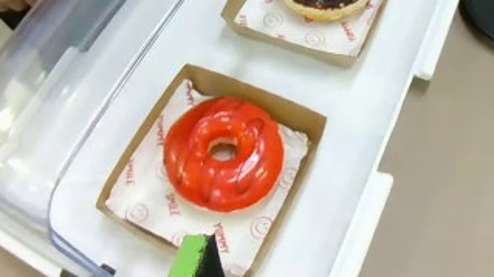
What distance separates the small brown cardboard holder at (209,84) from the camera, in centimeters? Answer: 45.5 centimeters.
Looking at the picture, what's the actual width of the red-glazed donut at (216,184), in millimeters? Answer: 89 millimeters.
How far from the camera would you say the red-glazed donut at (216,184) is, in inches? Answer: 15.5 inches.
